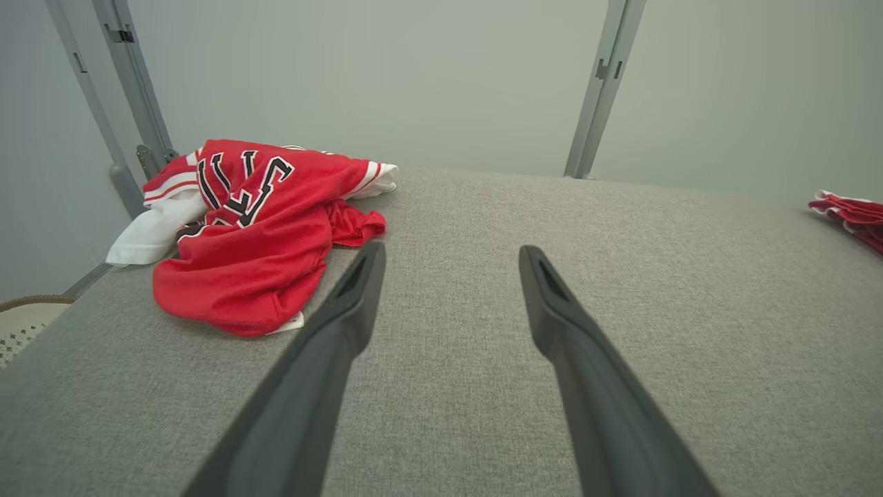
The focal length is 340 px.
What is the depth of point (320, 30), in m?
0.642
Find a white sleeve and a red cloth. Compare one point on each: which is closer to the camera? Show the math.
White sleeve: at (145, 240), depth ≈ 28.0 cm
Red cloth: at (240, 281), depth ≈ 22.7 cm
Comparison: 22.7 < 28.0
Answer: red cloth
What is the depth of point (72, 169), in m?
0.576
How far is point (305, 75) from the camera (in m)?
0.688
